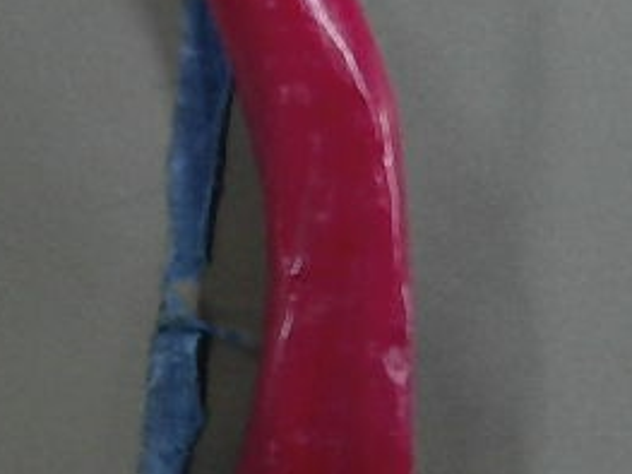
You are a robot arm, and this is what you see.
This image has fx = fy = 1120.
point x=460, y=18 distance from viewpoint - 18.1 centimeters.
range to point x=568, y=121 - 18.3 centimeters.
measured distance point x=39, y=352 to point x=241, y=422 - 3.2 centimeters.
point x=342, y=78 z-depth - 16.4 centimeters.
